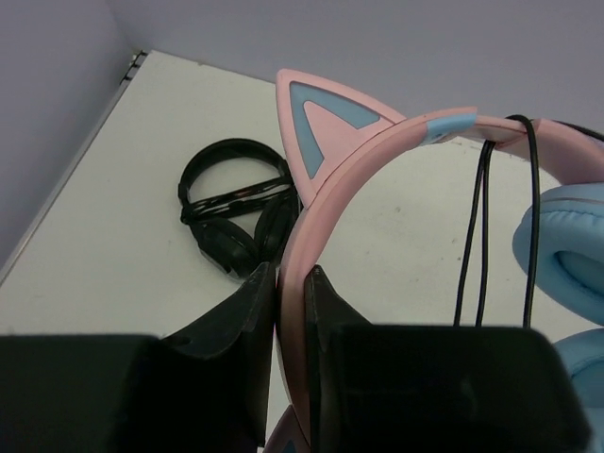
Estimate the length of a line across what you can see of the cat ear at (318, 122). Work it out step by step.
Actual span ≈ 3.9 cm
Endpoints: (277, 77), (348, 155)
Span in the image = √((348 − 277)² + (155 − 77)²) = 105 px
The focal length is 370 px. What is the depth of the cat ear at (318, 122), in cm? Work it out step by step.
Depth = focal length × actual span / span in the image = 370 × 3.9 / 105 = 13.7 cm
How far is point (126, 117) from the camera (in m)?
0.567
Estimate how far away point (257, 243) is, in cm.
43.1
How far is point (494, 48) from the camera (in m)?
0.444
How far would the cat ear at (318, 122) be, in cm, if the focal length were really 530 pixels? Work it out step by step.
Depth = focal length × actual span / span in the image = 530 × 3.9 / 105 = 19.7 cm
